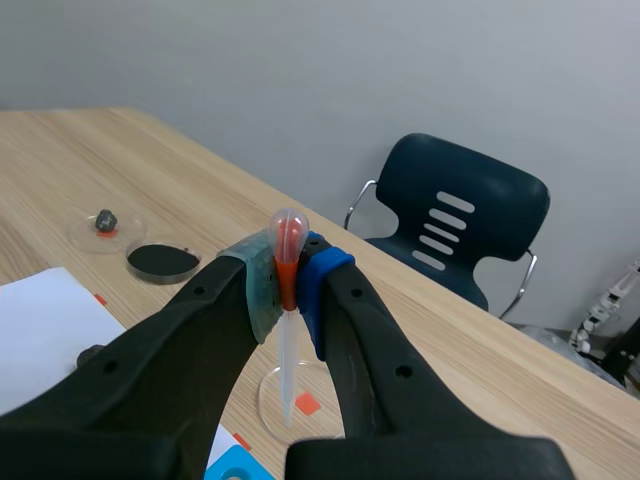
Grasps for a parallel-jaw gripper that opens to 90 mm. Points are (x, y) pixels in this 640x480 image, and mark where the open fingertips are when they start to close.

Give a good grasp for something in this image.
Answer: [[86, 226], [125, 225]]

